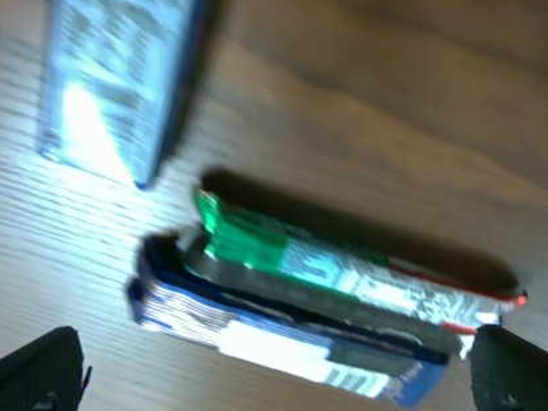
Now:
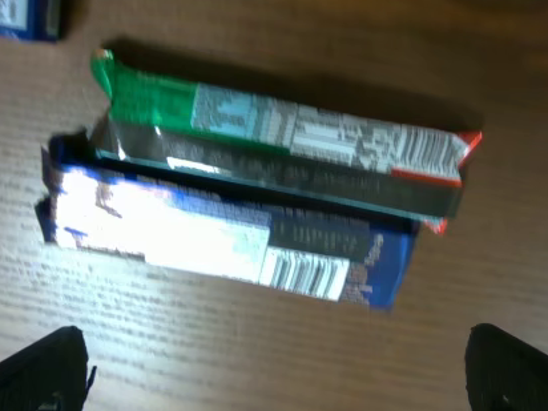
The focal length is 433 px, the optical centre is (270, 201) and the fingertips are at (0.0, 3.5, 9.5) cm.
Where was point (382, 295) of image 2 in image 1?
[410, 401]
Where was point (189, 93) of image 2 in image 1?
[281, 246]
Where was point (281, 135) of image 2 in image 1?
[355, 287]
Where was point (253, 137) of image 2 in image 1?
[331, 286]
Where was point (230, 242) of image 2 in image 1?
[293, 352]
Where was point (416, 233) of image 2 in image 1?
[449, 363]
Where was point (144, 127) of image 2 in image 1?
[236, 264]
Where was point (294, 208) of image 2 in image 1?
[353, 338]
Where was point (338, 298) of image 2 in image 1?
[374, 397]
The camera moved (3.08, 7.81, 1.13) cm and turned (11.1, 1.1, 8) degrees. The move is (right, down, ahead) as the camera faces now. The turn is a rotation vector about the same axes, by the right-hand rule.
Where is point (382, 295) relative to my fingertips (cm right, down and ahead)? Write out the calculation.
Same point in image 1: (410, 401)
Lens distortion: small
Corrected for the turn = (410, 401) rotated by (-11.1, -1.1, -8) degrees = (452, 487)
Shift in y = 487 - 295 = 192 px
Pixels from centre = 487 - 201 = 286 px
Depth = (focal length × move down - pixels from centre × move ahead) / shift = (433 × 7.81 - 286 × 1.13) / 192 = (3381.73 - 323.18) / 192 = 3058.55 / 192 = 15.9 cm
Right of the camera = (x - centre x) × depth / focal length = (382 - 270) × 15.9 / 433 = 4.1 cm
Down from the camera = (y - centre y) × depth / focal length = (295 - 201) × 15.9 / 433 = 3.5 cm
From the fingertips = (right, down, depth) - fingertips = (4.1, 3.5, 15.9) - (0.0, 3.5, 9.5) = (4.1, 0.0, 6.4) cm
Between the fingers? no
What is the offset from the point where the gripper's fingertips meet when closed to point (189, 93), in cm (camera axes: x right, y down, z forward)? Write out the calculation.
Same point in image 1: (281, 246)
Lens distortion: small
Corrected for the turn = (281, 246) rotated by (-11.1, -1.1, -8) degrees = (285, 332)
Shift in y = 332 - 93 = 239 px
Pixels from centre = 332 - 201 = 131 px
Depth = (focal length × move down - pixels from centre × move ahead) / shift = (433 × 7.81 - 131 × 1.13) / 239 = (3381.73 - 148.03) / 239 = 3233.7 / 239 = 13.5 cm
Right of the camera = (x - centre x) × depth / focal length = (189 - 270) × 13.5 / 433 = -2.5 cm
Down from the camera = (y - centre y) × depth / focal length = (93 - 201) × 13.5 / 433 = -3.4 cm
From the fingertips = (right, down, depth) - fingertips = (-2.5, -3.4, 13.5) - (0.0, 3.5, 9.5) = (-2.5, -6.9, 4.0) cm
Between the fingers? no
